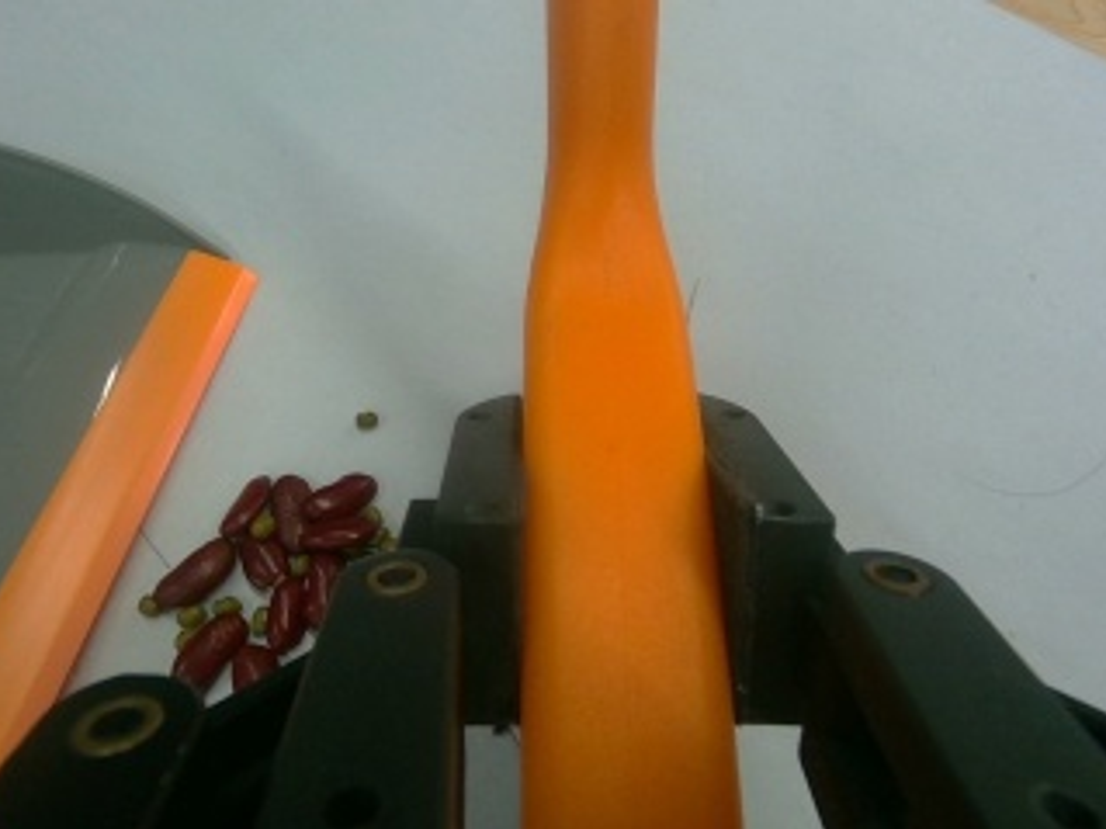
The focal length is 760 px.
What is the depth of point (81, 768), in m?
0.052
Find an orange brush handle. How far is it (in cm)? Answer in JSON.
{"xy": [629, 705], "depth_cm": 7.4}
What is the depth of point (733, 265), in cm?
19.4
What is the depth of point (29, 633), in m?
0.140
